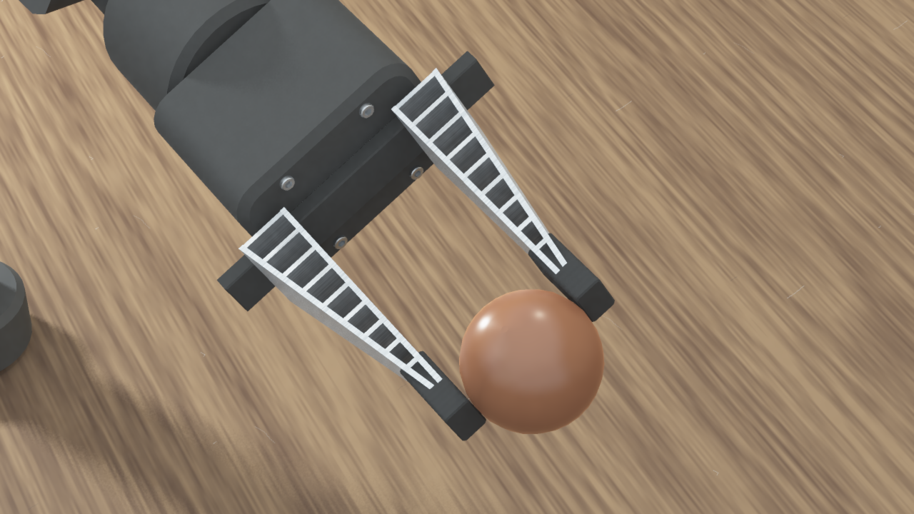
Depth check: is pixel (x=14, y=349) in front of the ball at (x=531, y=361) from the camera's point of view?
Nope
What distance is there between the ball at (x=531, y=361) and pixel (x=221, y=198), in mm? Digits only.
131
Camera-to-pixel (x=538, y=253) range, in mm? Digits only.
665
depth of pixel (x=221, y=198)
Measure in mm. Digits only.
711
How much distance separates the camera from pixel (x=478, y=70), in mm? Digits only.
715
